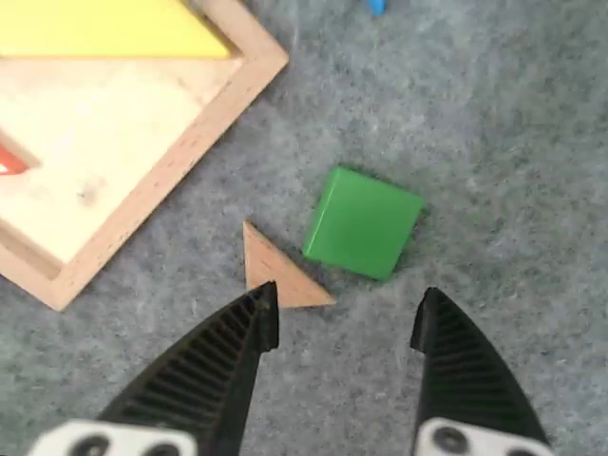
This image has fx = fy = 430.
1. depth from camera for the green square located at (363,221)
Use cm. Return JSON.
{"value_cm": 15.8}
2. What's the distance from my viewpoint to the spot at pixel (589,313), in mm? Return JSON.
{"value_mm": 191}
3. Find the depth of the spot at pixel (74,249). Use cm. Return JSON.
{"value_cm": 15.9}
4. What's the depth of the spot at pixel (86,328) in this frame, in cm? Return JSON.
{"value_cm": 17.0}
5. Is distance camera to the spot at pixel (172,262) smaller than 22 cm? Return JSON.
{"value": true}
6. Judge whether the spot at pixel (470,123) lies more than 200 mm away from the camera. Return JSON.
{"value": false}
